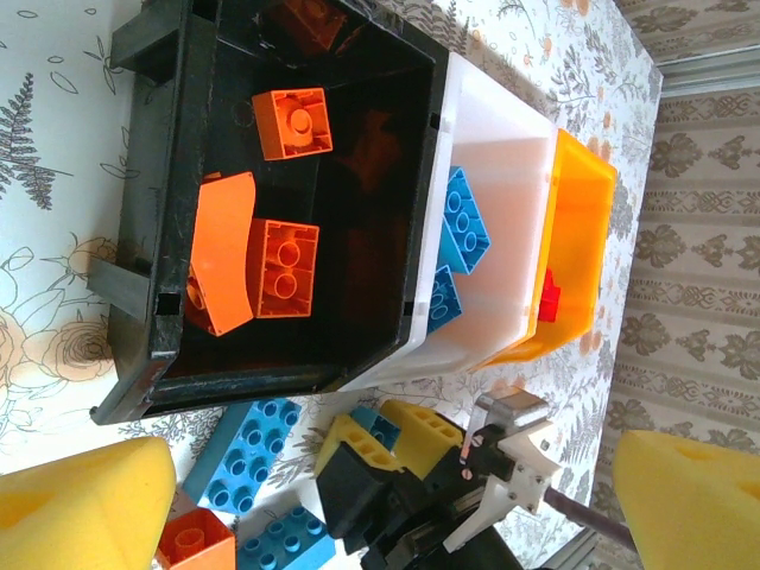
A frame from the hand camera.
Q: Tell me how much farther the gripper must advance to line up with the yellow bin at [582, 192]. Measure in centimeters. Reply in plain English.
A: Along the tool axis, the yellow bin at [582, 192] sits beyond the tool tip by 32.2 cm.
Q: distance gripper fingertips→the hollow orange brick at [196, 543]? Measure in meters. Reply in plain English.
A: Measured at the fingertips, my distance to the hollow orange brick at [196, 543] is 0.181 m.
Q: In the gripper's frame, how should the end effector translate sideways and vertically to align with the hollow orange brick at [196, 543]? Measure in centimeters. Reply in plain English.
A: To center the hollow orange brick at [196, 543] on the tool axis, the gripper moves 9.3 cm left and 13.7 cm down.
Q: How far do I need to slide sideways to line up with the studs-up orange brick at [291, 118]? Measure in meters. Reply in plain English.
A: To be in line with the studs-up orange brick at [291, 118], the fingertips should slide 0.048 m left.
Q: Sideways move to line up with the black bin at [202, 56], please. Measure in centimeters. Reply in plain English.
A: The lateral offset of the black bin at [202, 56] from the gripper fingertips is 5.6 cm left.
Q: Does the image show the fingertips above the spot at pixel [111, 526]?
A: Yes.
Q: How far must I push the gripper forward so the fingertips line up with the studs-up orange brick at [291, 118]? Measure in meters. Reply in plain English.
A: Ignoring sideways offset, the studs-up orange brick at [291, 118] is ahead of the fingertips along the approach axis by 0.172 m.
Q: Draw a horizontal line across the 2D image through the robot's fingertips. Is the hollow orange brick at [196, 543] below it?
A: Yes.
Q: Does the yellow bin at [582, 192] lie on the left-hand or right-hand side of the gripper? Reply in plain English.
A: Relative to the gripper, the yellow bin at [582, 192] is on the right.
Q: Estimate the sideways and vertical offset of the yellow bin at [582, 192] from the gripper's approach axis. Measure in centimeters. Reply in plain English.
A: To center the yellow bin at [582, 192] on the tool axis, the gripper moves 16.7 cm right and 2.9 cm down.
